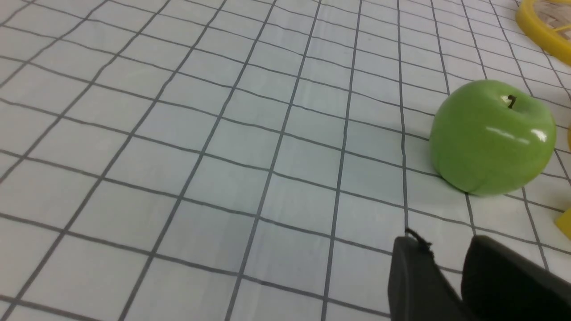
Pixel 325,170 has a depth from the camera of 0.28 m.
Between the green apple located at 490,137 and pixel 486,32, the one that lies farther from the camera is pixel 486,32.
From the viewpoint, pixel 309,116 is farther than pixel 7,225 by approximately 0.11 m.
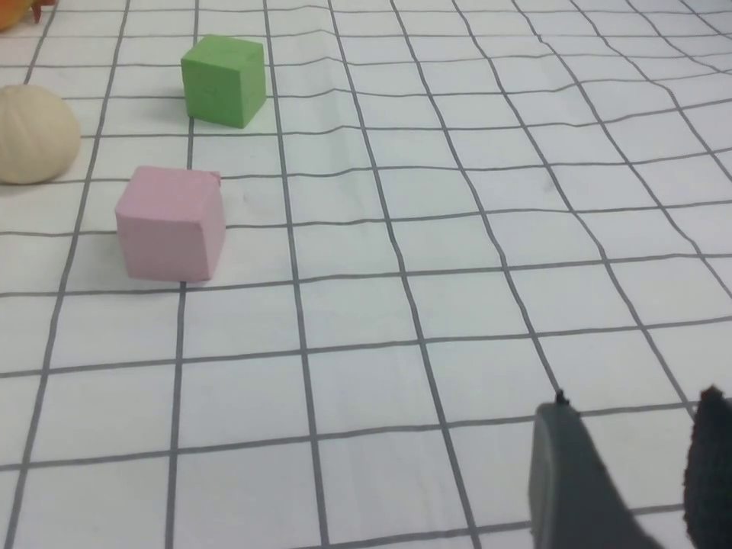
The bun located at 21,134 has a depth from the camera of 0.33 m.
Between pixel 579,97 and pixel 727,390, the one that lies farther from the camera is pixel 579,97.
